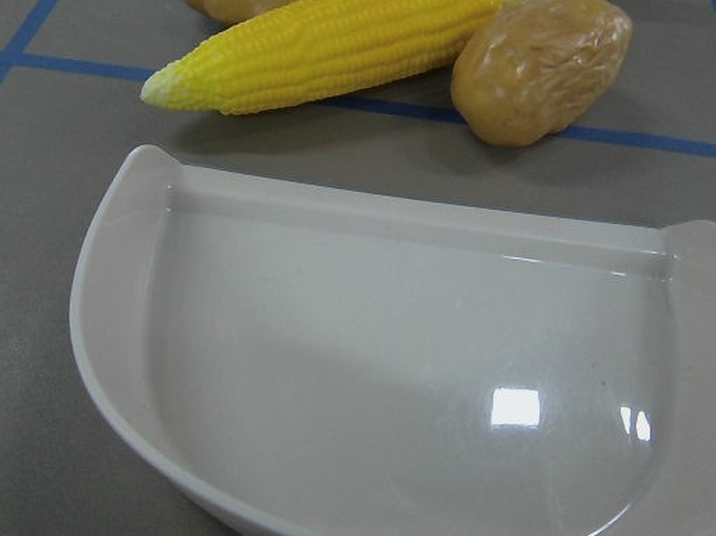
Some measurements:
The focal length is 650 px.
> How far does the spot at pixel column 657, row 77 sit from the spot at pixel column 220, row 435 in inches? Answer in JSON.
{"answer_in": 11.8}
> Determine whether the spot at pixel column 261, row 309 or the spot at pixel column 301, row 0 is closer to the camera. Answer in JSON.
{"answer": "spot at pixel column 261, row 309"}
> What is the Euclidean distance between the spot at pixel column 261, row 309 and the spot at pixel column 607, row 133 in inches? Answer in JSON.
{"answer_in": 7.8}
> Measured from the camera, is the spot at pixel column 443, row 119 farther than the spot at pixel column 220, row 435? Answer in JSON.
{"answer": true}
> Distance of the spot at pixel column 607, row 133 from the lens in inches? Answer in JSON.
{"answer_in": 12.9}
